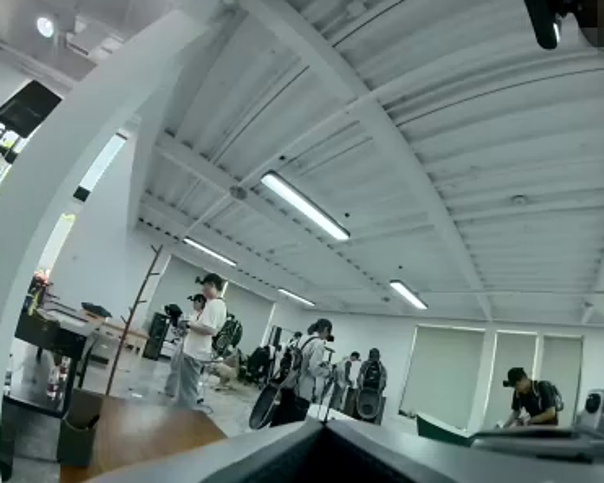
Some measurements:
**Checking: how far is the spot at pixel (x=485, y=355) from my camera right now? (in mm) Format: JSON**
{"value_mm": 3285}

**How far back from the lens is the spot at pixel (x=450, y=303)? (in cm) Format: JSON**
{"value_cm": 373.9}

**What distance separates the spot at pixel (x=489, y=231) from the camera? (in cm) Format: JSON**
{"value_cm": 219.1}

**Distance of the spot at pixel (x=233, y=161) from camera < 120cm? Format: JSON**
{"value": false}

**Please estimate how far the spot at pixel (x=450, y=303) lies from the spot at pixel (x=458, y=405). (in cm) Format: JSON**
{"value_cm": 180.9}

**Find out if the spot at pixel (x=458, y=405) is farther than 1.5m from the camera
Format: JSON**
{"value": true}

